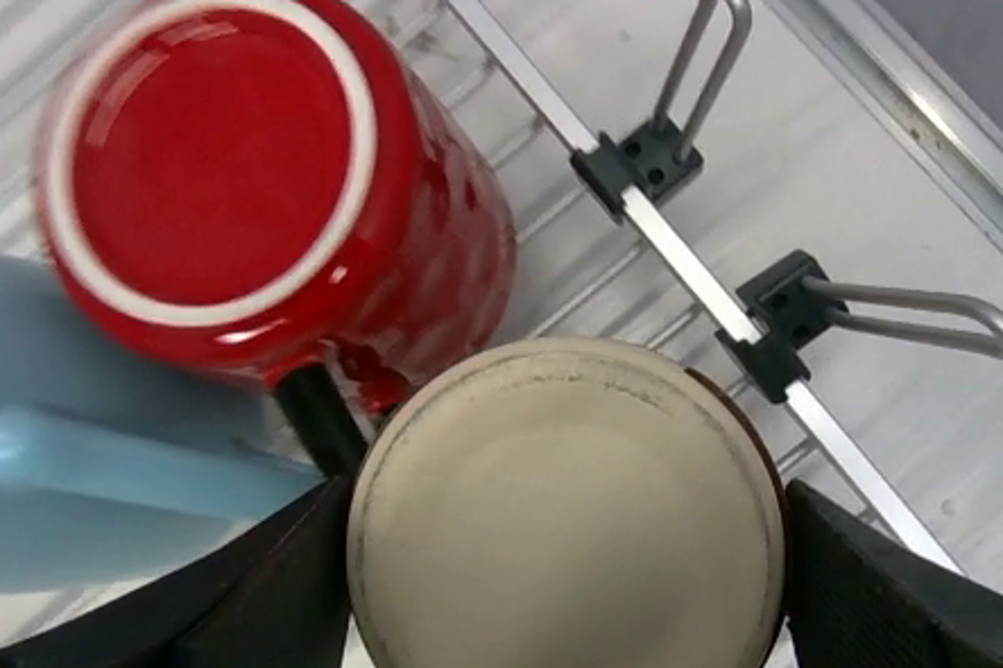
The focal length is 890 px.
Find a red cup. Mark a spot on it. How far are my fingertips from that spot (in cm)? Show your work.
Where the fingertips would meet: at (564, 488), depth ≈ 14.9 cm
Red cup: at (266, 207), depth ≈ 17.1 cm
Ahead = object depth − fingertip depth = 17.1 − 14.9 = 2.2 cm
Right of the fingertips ≈ -5.8 cm
Down from the fingertips ≈ -5.1 cm
Total distance = √(ahead² + right² + down²) = √(2.2² + (-5.8)² + (-5.1)²) = 8.0 cm
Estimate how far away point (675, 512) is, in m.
0.123
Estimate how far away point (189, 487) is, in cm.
18.5
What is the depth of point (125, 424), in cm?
18.7
